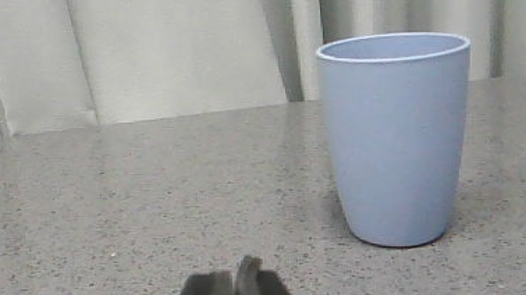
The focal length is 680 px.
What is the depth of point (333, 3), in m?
0.712
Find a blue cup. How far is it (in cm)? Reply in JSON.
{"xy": [394, 88], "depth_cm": 32.9}
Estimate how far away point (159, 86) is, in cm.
68.8
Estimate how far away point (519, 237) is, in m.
0.366
